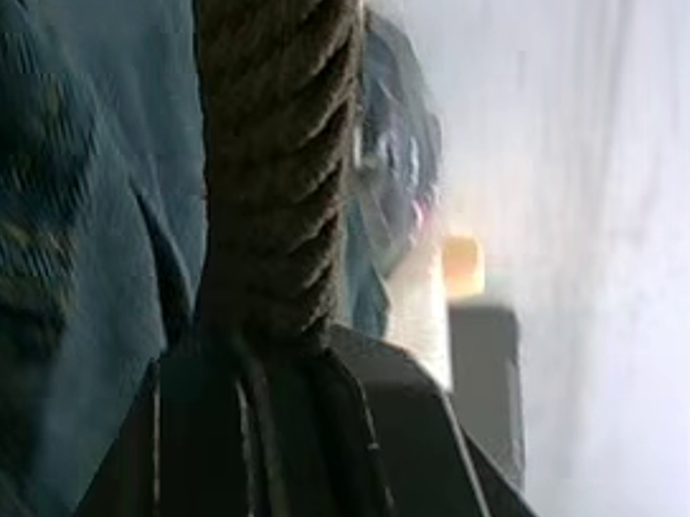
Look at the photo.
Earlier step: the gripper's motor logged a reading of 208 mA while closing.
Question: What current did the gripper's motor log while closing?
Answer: 208 mA

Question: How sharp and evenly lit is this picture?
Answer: It is blurry and unevenly lit, with a dark foreground and a bright, washed-out right side.

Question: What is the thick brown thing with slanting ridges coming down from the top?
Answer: It looks like a thick twisted rope or a braided cord, seen up close.

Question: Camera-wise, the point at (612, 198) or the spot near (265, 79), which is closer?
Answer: spot near (265, 79)

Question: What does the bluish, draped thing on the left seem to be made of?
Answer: It seems to be made of soft fabric.

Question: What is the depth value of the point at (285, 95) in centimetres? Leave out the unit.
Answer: 8.1

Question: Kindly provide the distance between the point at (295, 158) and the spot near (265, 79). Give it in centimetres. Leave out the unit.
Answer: 0.7

